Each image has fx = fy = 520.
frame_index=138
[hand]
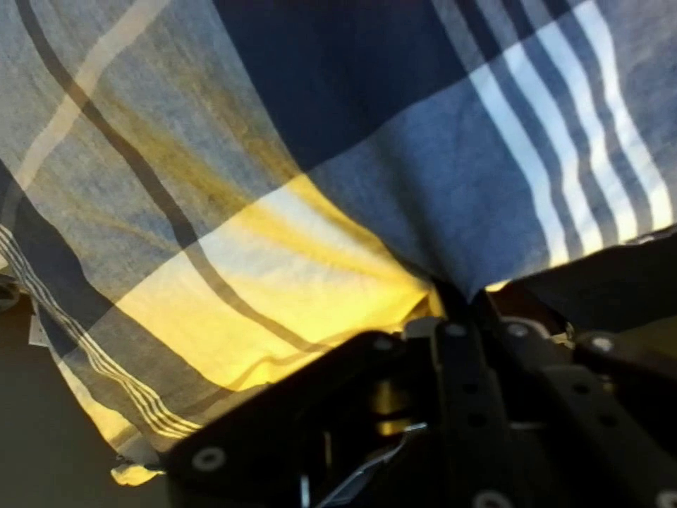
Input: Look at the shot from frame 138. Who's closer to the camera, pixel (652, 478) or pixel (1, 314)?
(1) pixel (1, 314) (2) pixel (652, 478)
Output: 2
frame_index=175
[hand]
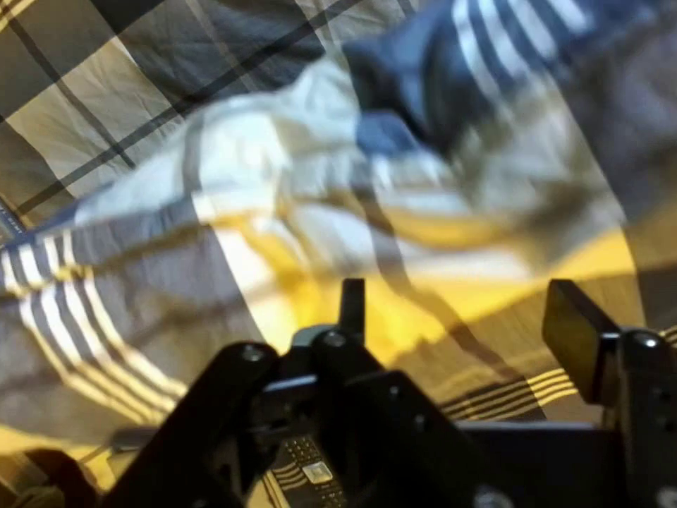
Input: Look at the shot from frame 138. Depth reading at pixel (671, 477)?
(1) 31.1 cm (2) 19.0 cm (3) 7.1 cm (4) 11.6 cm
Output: 3
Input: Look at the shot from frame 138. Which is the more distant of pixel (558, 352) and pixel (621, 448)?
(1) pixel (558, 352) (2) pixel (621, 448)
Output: 1
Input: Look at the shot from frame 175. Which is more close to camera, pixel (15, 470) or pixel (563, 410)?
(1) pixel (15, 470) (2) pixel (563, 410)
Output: 2
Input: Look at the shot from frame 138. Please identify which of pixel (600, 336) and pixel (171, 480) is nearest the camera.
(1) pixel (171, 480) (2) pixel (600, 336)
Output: 1
